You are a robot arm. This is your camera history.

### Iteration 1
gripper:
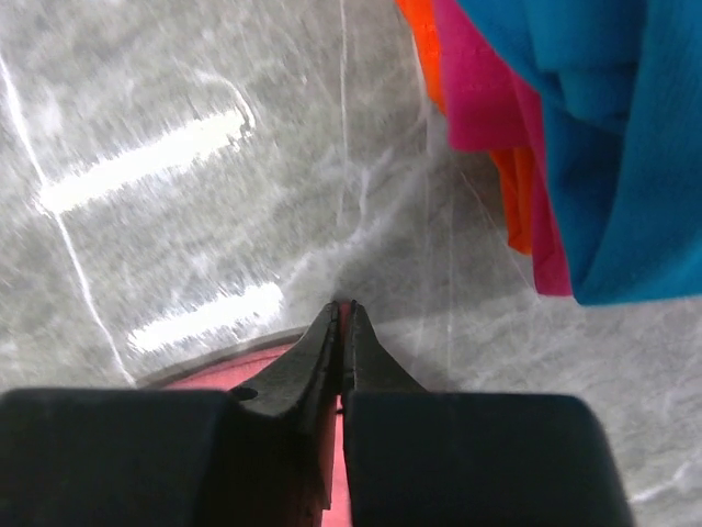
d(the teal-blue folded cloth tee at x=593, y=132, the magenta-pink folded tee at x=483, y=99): 1.0 inches
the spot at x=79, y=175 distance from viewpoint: 5.1 inches
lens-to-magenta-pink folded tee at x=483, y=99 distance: 3.4 inches
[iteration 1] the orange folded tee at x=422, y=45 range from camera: 4.3 inches
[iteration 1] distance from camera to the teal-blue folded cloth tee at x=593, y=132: 2.6 inches

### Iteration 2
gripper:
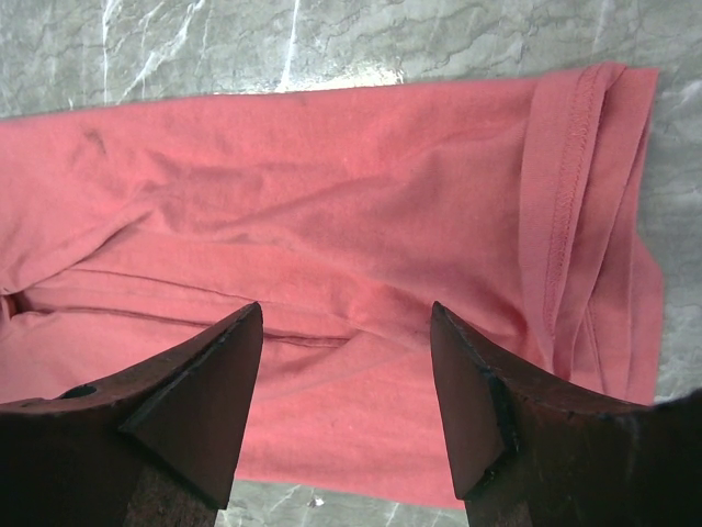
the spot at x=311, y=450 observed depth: 10.6 inches
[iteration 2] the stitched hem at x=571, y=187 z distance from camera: 7.0 inches
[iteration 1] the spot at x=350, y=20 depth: 4.5 inches
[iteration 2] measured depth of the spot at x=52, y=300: 11.9 inches
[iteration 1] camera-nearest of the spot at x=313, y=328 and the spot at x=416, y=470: The spot at x=416, y=470
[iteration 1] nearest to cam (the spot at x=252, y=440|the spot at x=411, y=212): The spot at x=252, y=440
